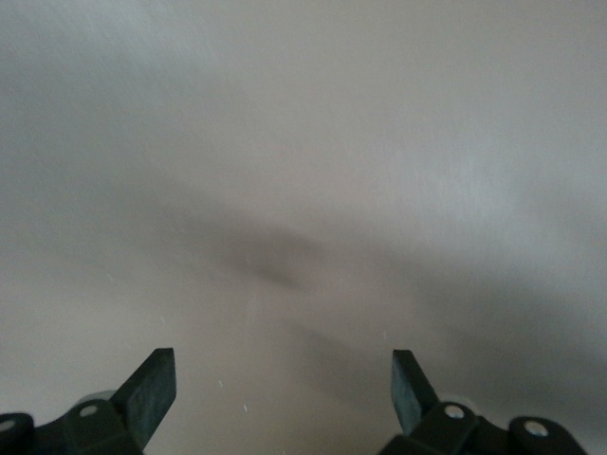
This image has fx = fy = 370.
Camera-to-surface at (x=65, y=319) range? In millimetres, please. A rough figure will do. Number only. 237
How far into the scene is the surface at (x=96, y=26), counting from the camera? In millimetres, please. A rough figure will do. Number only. 195
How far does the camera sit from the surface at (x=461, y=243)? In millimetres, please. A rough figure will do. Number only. 226
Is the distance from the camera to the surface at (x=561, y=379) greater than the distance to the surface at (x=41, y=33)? Yes.
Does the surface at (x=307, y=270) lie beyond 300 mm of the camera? No.
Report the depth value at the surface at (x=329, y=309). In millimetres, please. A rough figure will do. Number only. 237
